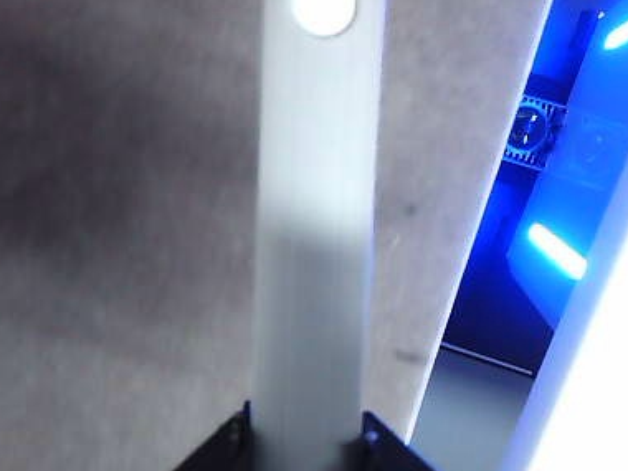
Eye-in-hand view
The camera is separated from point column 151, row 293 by 232 mm.
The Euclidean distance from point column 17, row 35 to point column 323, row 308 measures 157 mm.
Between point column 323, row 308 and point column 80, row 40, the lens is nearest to point column 323, row 308.
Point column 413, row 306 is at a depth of 233 mm.
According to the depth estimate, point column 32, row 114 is 224 mm from the camera.
